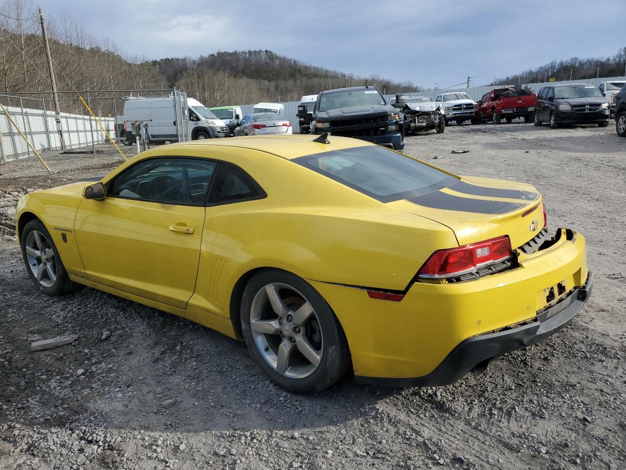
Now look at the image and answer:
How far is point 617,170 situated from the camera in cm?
999

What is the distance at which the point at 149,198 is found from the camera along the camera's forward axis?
366 cm

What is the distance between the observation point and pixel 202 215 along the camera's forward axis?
127 inches

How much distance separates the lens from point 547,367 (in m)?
3.02

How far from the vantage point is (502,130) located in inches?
792

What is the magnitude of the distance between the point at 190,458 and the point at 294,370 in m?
0.74

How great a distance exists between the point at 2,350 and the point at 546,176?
9462 millimetres

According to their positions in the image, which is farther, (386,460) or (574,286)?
(574,286)

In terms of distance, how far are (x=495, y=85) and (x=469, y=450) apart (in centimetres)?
5884

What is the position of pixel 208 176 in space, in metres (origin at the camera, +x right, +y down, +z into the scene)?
(-0.69, -0.39, 3.32)

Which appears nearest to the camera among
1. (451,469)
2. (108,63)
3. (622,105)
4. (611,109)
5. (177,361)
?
(451,469)

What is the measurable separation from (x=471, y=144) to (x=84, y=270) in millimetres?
13831

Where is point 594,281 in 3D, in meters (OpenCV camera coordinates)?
(2.43, 0.40, 4.33)

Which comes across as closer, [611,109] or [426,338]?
[426,338]

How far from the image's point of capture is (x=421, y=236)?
235 centimetres

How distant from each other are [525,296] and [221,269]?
172 centimetres

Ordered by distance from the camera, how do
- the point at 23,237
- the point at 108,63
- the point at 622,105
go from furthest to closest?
the point at 108,63, the point at 622,105, the point at 23,237

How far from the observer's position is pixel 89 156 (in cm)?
2031

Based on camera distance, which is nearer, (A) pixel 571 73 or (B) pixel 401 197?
(B) pixel 401 197

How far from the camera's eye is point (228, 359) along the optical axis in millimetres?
3416

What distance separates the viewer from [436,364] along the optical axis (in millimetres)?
2414

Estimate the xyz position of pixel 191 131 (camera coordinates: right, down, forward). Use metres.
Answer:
(-5.55, -4.73, 22.98)

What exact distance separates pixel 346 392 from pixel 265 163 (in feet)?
4.76
